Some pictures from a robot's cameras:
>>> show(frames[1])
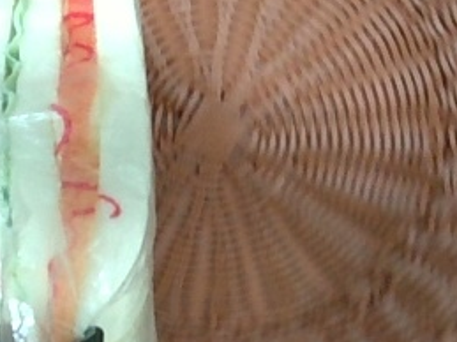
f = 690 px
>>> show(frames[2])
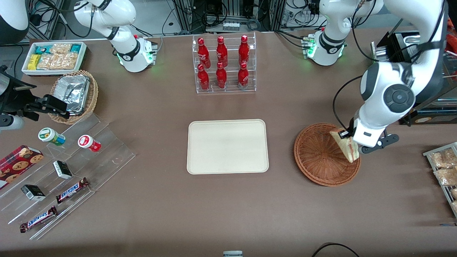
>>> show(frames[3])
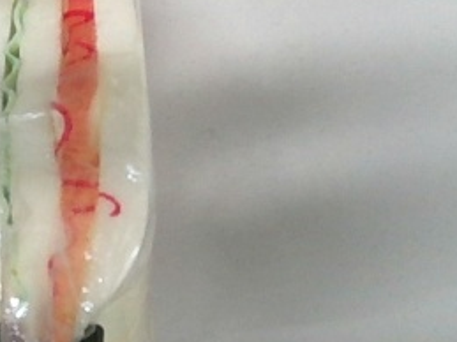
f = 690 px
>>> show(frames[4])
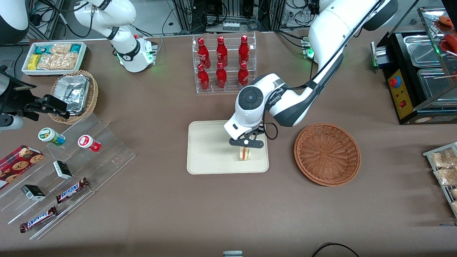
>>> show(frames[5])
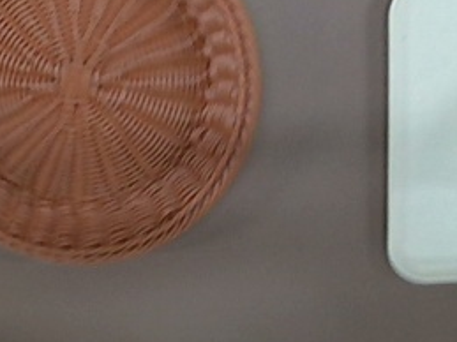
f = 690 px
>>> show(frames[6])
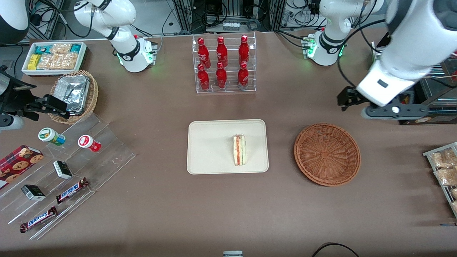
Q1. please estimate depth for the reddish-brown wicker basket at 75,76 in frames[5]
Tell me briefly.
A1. 56.4 cm or so.

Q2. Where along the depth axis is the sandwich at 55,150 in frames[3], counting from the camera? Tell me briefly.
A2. 16.1 cm from the camera.

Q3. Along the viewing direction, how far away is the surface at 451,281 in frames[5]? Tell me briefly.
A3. Roughly 65.0 cm from the viewpoint.

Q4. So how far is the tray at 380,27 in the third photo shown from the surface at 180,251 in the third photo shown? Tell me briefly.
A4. About 12.5 cm, straight-line.

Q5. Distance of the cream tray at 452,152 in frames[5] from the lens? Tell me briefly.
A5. Somewhere near 62.8 cm.

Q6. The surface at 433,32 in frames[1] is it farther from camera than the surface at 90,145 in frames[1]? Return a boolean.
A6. true

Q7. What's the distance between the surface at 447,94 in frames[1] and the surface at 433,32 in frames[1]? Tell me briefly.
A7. ~3.0 cm

